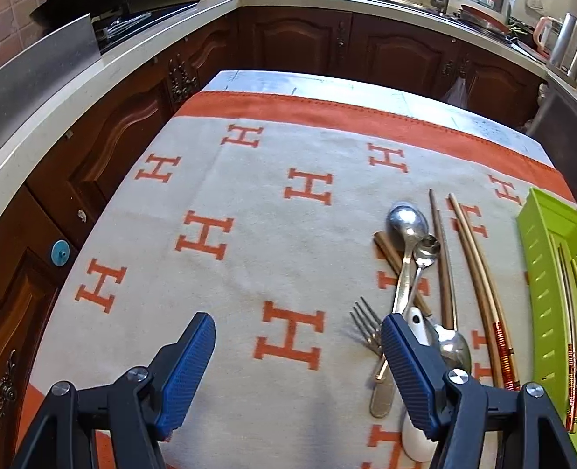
Does the surface at [210, 175] appear closer to the camera than the surface at [212, 230] in this picture?
No
How far is the surface at [377, 463] from me, looking through this camera in centimeters? Round it. Tell me briefly.
Close to 14 centimetres.
please estimate depth for the surface at [485, 303]
[centimeters] Round it. Tell me briefly.
It's about 21 centimetres away.
How far does the surface at [407, 158] lie from the point of view of this shot in centimeters? Round it. Tell me briefly.
Approximately 32 centimetres.
is the camera less than 200 centimetres away from the surface at [233, 37]
Yes
